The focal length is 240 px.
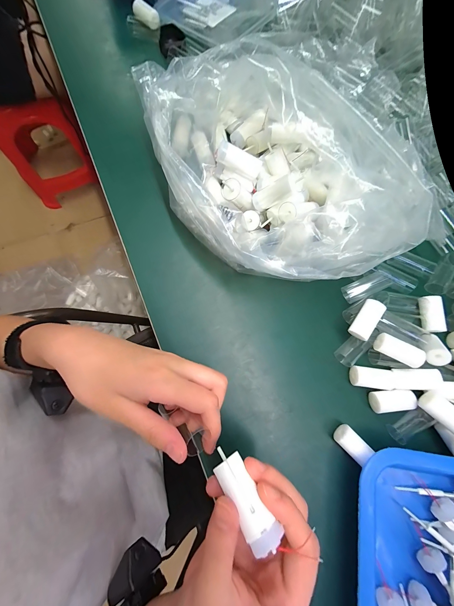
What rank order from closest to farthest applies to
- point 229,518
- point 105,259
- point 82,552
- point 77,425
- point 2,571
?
1. point 229,518
2. point 2,571
3. point 82,552
4. point 77,425
5. point 105,259

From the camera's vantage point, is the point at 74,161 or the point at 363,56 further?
the point at 74,161

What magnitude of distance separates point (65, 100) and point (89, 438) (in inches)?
39.24

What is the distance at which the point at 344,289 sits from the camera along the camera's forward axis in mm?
276

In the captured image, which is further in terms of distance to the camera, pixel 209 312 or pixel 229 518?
pixel 209 312

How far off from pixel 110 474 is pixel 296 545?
270 millimetres

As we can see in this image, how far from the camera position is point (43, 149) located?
117.5 centimetres

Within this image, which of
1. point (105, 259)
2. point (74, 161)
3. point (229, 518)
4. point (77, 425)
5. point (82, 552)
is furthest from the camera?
point (74, 161)

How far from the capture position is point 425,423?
241mm

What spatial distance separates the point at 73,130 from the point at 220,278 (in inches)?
38.11

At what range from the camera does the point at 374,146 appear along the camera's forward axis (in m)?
0.227

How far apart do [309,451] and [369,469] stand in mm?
53

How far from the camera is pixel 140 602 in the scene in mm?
214

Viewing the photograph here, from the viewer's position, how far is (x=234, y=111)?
0.906 feet

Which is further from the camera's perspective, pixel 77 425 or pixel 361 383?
pixel 77 425

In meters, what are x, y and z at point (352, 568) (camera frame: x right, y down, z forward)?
(0.109, 0.232, 0.206)

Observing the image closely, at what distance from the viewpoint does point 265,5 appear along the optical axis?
348 mm

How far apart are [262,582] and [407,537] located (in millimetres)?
179

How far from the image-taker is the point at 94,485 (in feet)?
0.911

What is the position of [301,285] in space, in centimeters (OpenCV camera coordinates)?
(8.9, -2.1, 28.1)

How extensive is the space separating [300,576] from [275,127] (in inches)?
14.81

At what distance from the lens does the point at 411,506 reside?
0.751 feet

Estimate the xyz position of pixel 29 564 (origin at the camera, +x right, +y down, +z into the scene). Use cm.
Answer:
(-15.0, 19.8, 17.9)
